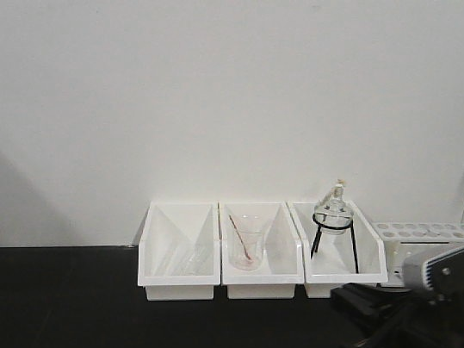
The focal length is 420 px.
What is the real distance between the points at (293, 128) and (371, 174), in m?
0.217
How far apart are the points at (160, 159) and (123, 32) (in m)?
0.266
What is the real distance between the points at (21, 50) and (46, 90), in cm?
8.6
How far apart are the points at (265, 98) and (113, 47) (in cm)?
32.2
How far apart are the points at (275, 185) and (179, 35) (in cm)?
37.6
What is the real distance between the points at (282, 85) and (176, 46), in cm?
22.9
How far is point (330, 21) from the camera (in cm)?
83.1
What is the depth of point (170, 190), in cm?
96.3
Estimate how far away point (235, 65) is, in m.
0.857
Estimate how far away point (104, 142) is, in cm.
91.1
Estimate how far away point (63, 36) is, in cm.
83.0
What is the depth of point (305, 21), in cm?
82.8
